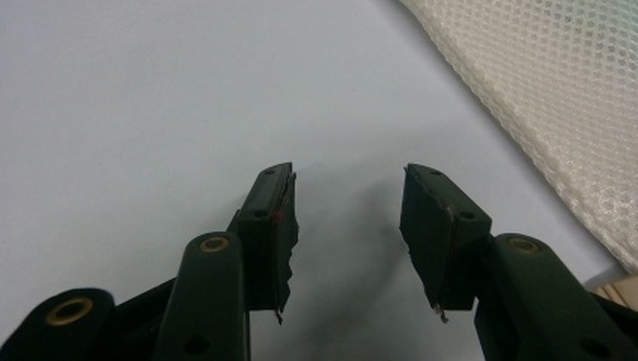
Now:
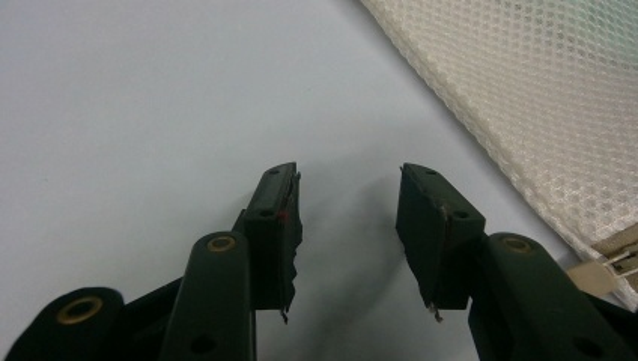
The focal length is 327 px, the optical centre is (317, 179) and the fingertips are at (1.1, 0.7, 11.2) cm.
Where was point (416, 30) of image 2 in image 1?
[463, 38]
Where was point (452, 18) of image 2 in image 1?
[500, 27]
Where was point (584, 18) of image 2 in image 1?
[635, 32]
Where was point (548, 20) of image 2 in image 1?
[599, 32]
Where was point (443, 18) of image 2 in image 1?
[491, 27]
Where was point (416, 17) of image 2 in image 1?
[464, 24]
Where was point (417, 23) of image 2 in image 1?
[465, 30]
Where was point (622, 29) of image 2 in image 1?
out of view
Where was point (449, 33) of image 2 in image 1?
[496, 42]
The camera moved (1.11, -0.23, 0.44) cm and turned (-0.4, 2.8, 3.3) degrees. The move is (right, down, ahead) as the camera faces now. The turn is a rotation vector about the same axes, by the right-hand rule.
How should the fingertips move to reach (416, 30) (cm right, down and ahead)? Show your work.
In image 1: (463, 38)
Lens distortion: small, but the point shifts too little to triangulate reliably
Depth ≈ 14.4 cm
Right of the camera = (x − centre x) × depth / focal length = (416 − 317) × 14.4 / 327 = 4.4 cm
Down from the camera = (y − centre y) × depth / focal length = (30 − 179) × 14.4 / 327 = -6.6 cm
Offset = (right, down, depth) − fingertips = (4.4, -6.6, 14.4) − (1.1, 0.7, 11.2) = (3.3, -7.3, 3.2) cm
Between the fingers? no
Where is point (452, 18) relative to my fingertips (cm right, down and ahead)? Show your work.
In image 1: (500, 27)
Lens distortion: small
Without the rotation = (500, 27) rotated by (0.4, -2.8, -3.3) degrees = (471, 18)
Parallax in x = 471 − 452 = 19 px
Pixels from centre = 471 − 317 = 154 px
Depth = (focal length × move right − pixels from centre × move ahead) / parallax = (327 × 1.11 − 154 × 0.44) / 19 = (362.97 − 67.76) / 19 = 295.21 / 19 = 15.5 cm
Right of the camera = (x − centre x) × depth / focal length = (452 − 317) × 15.5 / 327 = 6.4 cm
Down from the camera = (y − centre y) × depth / focal length = (18 − 179) × 15.5 / 327 = -7.6 cm
Offset = (right, down, depth) − fingertips = (6.4, -7.6, 15.5) − (1.1, 0.7, 11.2) = (5.3, -8.3, 4.3) cm
Between the fingers? no
